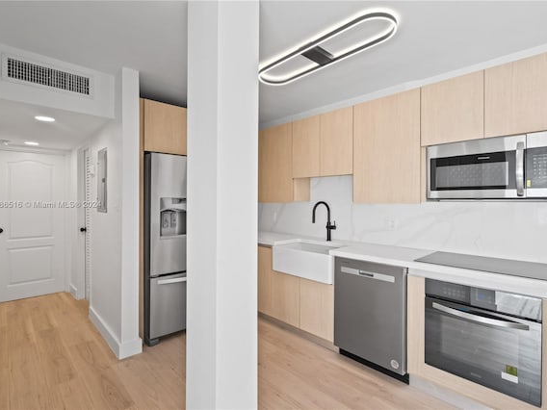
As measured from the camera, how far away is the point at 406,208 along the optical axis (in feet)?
8.95

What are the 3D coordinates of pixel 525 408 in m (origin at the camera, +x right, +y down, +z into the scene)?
(1.42, 1.14, 1.65)

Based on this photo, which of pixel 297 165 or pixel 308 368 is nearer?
pixel 308 368

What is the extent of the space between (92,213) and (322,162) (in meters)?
2.55

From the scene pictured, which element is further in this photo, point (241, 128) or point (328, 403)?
point (328, 403)

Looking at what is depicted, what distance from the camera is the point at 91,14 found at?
180 cm

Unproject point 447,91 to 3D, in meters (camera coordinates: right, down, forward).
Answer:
(1.30, -0.84, 2.21)

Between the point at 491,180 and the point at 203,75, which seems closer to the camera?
the point at 203,75

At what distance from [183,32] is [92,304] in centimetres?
297

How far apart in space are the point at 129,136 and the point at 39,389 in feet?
6.49

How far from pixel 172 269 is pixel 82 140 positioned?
2.07 m

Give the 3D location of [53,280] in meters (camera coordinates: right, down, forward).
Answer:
(-3.12, 1.07, 4.46)

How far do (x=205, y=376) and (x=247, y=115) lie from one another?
1.25 meters

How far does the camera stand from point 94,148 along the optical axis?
132 inches

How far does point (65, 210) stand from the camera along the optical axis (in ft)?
14.9

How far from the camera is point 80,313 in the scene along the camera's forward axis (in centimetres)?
370

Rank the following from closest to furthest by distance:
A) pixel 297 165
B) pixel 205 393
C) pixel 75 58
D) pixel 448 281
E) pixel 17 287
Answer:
pixel 205 393 → pixel 448 281 → pixel 75 58 → pixel 297 165 → pixel 17 287

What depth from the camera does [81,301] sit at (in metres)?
4.15

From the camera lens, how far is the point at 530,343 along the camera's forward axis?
1.64m

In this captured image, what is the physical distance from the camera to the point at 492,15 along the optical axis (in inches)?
65.9

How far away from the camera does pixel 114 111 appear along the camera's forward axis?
2744mm

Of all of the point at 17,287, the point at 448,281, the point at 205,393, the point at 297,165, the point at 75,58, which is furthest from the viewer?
the point at 17,287

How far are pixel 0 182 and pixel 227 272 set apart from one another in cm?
425
